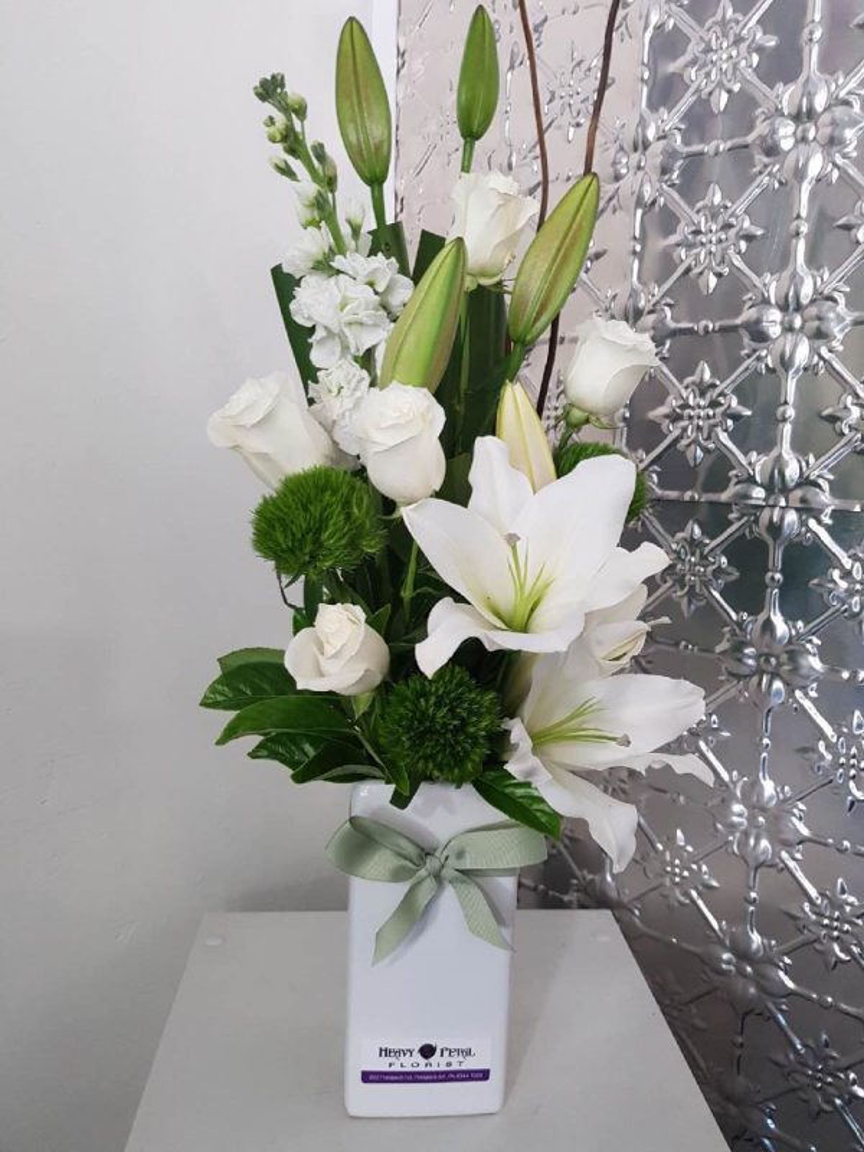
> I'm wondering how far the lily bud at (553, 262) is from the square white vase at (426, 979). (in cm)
45.4 cm
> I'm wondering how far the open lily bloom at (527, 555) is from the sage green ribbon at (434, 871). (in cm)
22.1 cm
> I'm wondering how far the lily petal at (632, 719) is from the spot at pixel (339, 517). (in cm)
21.5 cm
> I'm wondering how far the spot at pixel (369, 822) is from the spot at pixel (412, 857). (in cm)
3.5 cm
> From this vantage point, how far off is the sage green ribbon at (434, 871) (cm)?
86.5 cm
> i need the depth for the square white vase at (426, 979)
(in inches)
34.5 in
